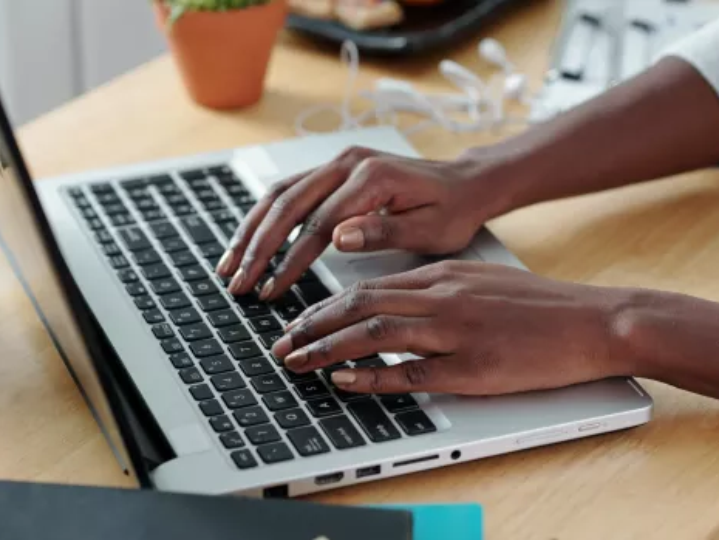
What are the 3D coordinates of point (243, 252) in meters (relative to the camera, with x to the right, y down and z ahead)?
(-0.10, -0.01, 1.02)

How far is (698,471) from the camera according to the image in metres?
0.83

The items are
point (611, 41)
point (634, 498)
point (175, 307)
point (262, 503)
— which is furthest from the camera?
point (611, 41)

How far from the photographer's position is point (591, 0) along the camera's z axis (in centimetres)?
142

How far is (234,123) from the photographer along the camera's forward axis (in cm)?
129

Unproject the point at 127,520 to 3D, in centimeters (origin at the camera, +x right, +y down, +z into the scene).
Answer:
(-13, 14, 67)

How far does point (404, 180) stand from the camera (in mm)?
1055

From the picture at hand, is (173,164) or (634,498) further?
(173,164)

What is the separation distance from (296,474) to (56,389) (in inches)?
9.0

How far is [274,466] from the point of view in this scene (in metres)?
0.79

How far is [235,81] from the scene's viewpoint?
1.29 meters

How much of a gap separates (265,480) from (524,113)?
0.67 m

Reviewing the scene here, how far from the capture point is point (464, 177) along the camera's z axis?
110 cm

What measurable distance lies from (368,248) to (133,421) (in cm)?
28

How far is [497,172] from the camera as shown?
3.64 ft

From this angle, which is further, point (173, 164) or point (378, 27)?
point (378, 27)

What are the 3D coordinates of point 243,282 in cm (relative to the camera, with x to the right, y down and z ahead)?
(-9, 1, 99)

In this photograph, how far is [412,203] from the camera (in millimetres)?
1059

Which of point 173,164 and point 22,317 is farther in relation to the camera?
point 173,164

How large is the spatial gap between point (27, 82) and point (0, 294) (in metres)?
1.10

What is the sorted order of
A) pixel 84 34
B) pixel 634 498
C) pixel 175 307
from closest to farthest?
pixel 634 498 < pixel 175 307 < pixel 84 34

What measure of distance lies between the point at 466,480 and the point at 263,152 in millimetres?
477

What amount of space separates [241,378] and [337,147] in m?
0.38
